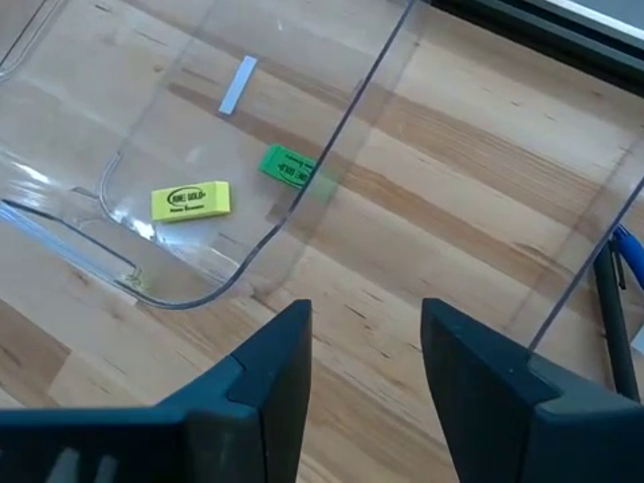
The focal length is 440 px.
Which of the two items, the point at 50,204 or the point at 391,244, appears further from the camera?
the point at 50,204

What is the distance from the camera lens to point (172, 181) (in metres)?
0.294

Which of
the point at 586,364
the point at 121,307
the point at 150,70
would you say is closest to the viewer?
the point at 586,364

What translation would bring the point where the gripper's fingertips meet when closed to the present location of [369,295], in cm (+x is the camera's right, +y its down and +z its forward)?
(1.7, 1.5, 15.6)

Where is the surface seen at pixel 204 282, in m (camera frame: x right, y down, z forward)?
(-0.075, 0.026, 0.277)

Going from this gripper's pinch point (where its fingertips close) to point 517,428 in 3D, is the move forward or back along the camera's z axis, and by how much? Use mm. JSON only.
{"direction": "back", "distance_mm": 46}

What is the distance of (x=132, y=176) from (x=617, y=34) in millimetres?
322

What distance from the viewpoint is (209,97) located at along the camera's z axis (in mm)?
302

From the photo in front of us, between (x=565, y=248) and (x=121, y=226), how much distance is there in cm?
28.3

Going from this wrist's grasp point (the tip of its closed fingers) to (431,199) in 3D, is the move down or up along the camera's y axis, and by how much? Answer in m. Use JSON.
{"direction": "up", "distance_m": 0.045}

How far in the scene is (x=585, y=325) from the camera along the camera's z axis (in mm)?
247

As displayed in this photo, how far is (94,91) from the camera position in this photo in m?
0.314

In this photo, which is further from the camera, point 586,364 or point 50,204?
point 50,204

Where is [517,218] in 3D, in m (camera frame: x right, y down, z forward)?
(0.120, -0.014, 0.264)

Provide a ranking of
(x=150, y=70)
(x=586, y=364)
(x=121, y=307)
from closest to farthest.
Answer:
(x=586, y=364) → (x=121, y=307) → (x=150, y=70)

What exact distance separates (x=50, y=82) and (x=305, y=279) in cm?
24.1

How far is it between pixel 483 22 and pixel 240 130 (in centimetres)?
17.8

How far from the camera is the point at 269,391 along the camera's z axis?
0.203 ft

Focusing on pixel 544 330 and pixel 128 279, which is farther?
pixel 128 279

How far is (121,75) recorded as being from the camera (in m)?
0.314

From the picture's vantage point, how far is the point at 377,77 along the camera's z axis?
0.956 feet

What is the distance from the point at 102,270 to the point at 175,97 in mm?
128

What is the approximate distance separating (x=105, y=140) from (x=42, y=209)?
0.210ft

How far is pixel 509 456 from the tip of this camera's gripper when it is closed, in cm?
4.8

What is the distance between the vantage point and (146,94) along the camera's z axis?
0.308 meters

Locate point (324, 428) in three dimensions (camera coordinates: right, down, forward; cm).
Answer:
(0.1, 10.9, 25.2)

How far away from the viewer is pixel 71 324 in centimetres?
28.2
